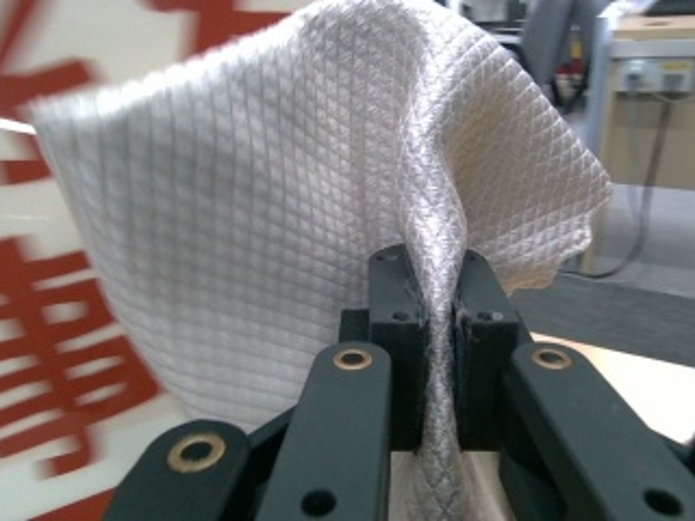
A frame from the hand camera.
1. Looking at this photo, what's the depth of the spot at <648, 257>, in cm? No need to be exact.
Around 147 centimetres
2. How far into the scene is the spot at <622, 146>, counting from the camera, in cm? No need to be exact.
Around 121 centimetres
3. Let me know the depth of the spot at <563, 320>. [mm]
Around 1295 millimetres
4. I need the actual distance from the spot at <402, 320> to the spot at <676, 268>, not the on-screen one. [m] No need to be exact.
Around 1.67 metres
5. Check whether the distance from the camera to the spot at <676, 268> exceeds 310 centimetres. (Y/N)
N
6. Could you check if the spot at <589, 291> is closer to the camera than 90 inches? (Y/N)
Y
